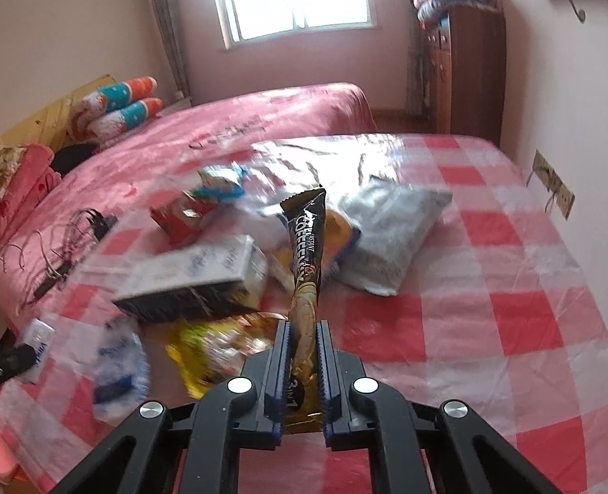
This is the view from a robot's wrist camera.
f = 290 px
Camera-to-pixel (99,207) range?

772 mm.

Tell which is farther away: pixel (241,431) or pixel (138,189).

Pixel (138,189).

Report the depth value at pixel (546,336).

148 mm.

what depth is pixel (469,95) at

1174 mm.

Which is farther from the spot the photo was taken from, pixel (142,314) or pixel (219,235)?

Pixel (219,235).

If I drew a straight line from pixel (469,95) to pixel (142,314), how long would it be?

1621 mm.

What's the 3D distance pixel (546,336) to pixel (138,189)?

970 mm.

